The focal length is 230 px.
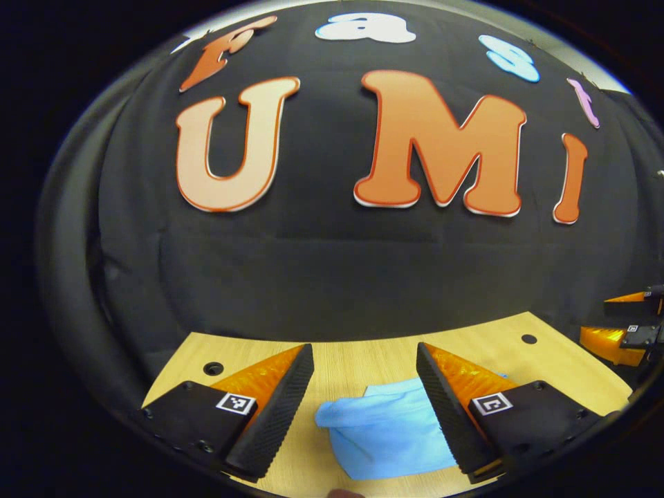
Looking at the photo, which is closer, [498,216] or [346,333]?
[498,216]

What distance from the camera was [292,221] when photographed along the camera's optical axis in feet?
1.310

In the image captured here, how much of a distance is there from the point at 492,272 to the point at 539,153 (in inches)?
14.58

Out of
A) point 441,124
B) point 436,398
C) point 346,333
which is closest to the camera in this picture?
point 436,398

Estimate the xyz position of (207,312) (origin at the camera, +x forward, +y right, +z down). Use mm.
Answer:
(491, -330, 180)

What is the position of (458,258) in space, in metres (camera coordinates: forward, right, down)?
(0.415, 0.268, 0.022)

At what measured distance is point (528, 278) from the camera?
0.437 m

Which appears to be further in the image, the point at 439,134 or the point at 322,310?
the point at 322,310

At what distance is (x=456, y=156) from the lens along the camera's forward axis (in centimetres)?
33.1

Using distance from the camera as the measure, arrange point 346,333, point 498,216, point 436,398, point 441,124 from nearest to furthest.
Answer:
point 436,398 < point 441,124 < point 498,216 < point 346,333

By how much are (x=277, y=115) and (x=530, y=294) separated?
33.39 inches

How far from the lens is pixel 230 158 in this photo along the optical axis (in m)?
0.368

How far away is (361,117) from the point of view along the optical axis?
326 millimetres

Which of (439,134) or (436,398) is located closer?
(436,398)

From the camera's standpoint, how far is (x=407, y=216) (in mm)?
385

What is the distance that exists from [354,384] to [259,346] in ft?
0.875

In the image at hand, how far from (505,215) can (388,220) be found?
0.272 m

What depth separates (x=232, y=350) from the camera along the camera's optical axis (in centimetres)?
48.0

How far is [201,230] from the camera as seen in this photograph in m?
0.417

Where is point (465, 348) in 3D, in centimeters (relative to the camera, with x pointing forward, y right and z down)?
(43.7, 33.0, 29.2)

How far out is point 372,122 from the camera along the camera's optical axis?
1.072 ft

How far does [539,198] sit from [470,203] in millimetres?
227

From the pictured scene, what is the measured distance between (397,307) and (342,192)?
0.308 metres
